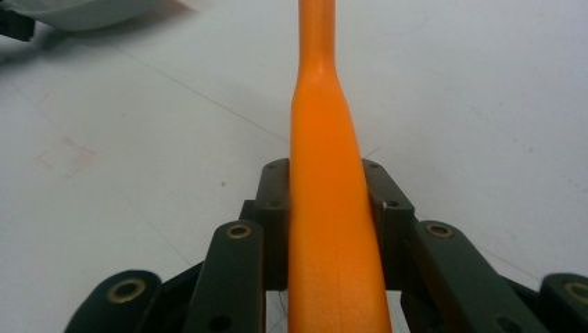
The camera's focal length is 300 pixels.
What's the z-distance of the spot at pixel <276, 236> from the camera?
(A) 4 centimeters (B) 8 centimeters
B
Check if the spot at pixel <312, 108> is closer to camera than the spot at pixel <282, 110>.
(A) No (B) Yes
B
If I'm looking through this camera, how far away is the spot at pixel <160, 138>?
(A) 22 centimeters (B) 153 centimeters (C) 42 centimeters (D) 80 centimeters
A
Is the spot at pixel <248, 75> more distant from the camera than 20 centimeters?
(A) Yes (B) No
A
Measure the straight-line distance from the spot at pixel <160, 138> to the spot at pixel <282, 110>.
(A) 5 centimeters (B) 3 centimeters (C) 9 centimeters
C
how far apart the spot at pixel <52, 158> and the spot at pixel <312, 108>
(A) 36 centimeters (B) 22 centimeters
B
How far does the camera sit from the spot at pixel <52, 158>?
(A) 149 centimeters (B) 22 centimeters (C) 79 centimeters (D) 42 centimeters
B
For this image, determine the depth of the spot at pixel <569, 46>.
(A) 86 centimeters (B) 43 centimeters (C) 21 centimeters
C
